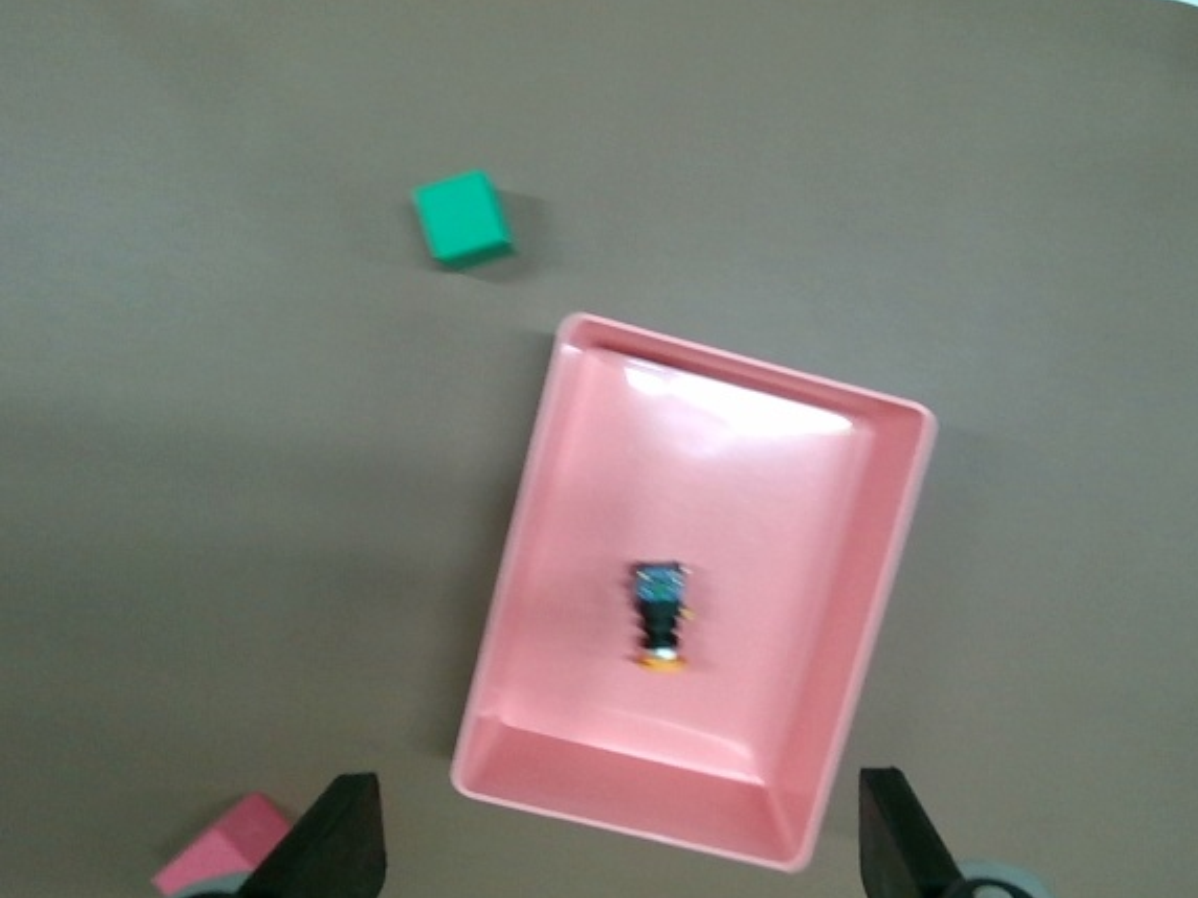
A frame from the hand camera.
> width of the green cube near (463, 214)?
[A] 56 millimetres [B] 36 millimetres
[A]
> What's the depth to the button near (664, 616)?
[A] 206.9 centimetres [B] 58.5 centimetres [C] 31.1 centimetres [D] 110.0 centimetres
[B]
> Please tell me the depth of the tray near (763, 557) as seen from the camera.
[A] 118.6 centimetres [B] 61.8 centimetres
[B]
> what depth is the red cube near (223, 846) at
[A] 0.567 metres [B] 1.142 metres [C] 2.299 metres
[A]
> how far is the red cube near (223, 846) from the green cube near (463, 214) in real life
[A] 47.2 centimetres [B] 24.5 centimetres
[A]
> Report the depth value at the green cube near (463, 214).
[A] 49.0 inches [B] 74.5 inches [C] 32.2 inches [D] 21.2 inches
[D]
